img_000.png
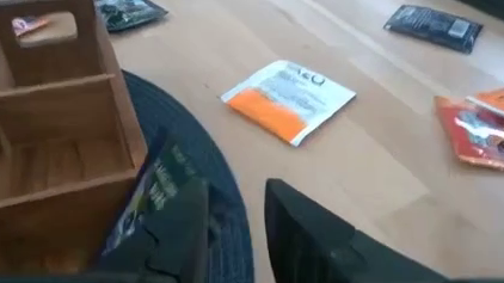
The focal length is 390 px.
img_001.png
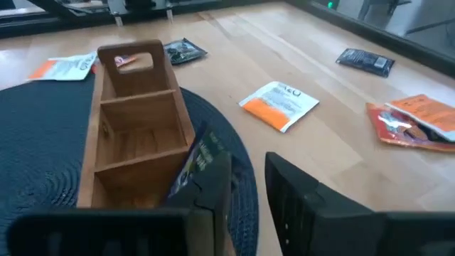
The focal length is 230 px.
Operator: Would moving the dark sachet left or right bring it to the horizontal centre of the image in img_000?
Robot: left
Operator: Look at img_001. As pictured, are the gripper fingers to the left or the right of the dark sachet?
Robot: left
